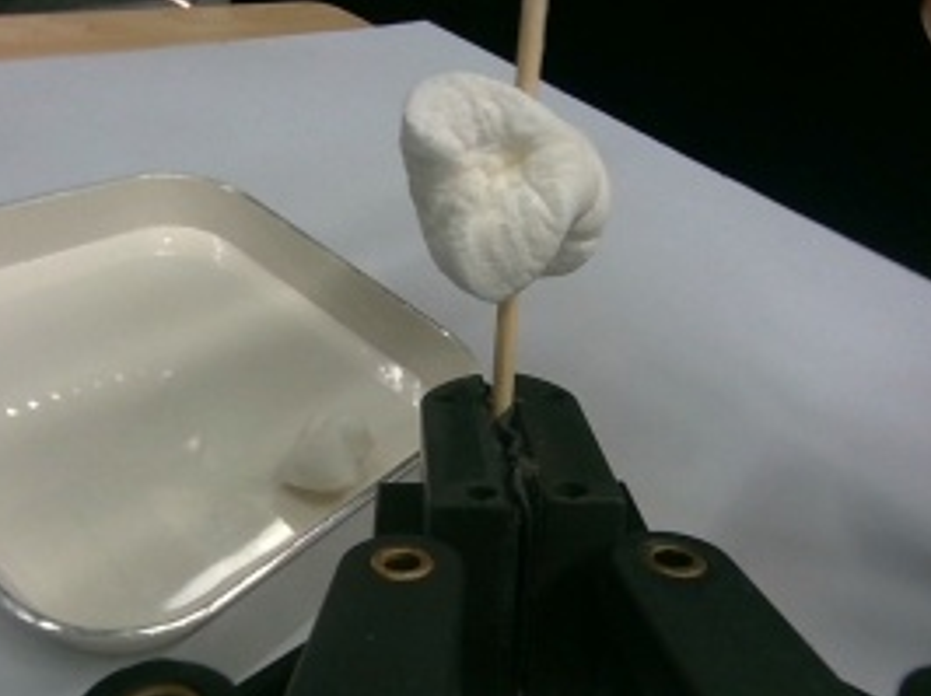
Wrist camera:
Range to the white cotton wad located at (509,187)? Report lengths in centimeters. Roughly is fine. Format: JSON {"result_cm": 10}
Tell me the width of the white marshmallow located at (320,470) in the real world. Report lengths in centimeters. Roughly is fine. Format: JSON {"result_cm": 2}
